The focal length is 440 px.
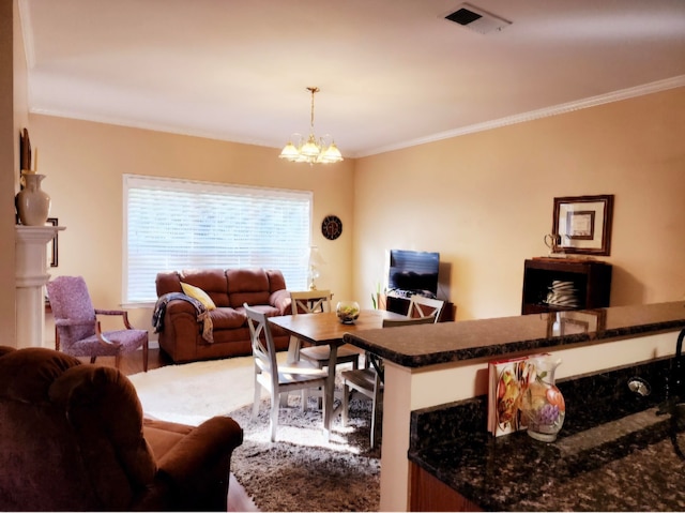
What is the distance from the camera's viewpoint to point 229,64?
3322 millimetres

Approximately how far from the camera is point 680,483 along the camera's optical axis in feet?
3.03

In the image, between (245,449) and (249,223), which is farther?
(249,223)

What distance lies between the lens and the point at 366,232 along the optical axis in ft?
22.1

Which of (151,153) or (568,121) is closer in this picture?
(568,121)

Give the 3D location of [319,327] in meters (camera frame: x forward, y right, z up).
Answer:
(3.33, -0.17, -0.53)

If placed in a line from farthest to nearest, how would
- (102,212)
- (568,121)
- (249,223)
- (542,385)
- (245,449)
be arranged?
(249,223)
(102,212)
(568,121)
(245,449)
(542,385)

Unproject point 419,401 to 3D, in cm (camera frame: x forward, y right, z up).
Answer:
(101, 18, -33)

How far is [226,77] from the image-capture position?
11.8 feet

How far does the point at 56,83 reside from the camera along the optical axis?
12.9ft

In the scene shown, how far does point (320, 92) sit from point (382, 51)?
1.03 metres

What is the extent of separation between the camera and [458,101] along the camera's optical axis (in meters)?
4.06

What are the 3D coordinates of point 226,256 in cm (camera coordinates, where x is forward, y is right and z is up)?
(602, -159, 0)

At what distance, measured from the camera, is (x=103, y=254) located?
518 centimetres

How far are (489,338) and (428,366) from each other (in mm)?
242

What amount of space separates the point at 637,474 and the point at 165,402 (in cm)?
353

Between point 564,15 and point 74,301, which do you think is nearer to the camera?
point 564,15

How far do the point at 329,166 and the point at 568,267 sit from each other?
3.95 meters

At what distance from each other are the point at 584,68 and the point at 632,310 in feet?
7.29

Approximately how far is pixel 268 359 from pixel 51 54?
8.99 feet

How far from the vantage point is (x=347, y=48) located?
2.98 m

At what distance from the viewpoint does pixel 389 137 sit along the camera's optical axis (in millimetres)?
5719

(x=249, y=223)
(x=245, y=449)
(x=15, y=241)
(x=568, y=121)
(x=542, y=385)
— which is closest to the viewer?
(x=542, y=385)
